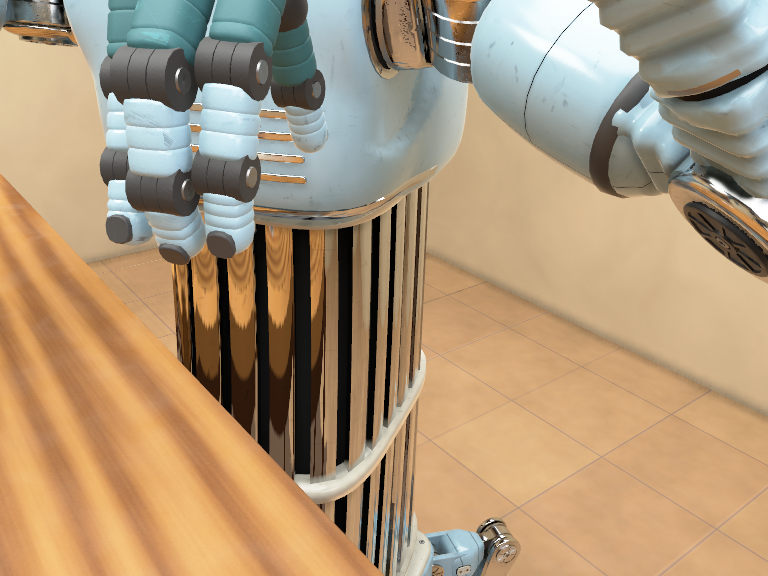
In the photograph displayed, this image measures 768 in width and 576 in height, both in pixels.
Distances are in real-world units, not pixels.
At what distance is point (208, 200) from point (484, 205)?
8.110 ft

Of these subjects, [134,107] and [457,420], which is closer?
[134,107]

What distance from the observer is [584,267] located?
2290 millimetres

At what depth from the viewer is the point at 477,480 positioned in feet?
5.484

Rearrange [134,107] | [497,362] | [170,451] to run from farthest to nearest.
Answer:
1. [497,362]
2. [170,451]
3. [134,107]

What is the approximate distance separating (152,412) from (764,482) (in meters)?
1.588

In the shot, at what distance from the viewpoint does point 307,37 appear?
0.780 feet

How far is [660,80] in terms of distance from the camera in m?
0.313

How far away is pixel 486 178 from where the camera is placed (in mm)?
2542

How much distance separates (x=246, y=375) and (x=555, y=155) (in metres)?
0.410

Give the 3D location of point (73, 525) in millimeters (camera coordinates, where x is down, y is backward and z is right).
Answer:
(154, -463, -201)

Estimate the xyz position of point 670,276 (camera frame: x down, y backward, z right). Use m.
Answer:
(-0.033, -2.049, 0.822)

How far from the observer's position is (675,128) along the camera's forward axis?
364mm

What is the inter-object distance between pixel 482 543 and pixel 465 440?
2.100 ft

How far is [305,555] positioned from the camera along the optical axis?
0.444 m

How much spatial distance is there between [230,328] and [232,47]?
0.602m

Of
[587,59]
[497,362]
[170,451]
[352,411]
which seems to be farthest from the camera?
[497,362]

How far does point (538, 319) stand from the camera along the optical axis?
7.893 ft

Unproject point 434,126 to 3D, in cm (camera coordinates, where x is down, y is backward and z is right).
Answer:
(-16.2, -71.8, 5.1)

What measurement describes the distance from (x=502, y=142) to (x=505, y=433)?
106.2cm

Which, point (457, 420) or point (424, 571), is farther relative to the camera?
point (457, 420)

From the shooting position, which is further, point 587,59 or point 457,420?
point 457,420

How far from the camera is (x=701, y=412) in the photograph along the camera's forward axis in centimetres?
193.4
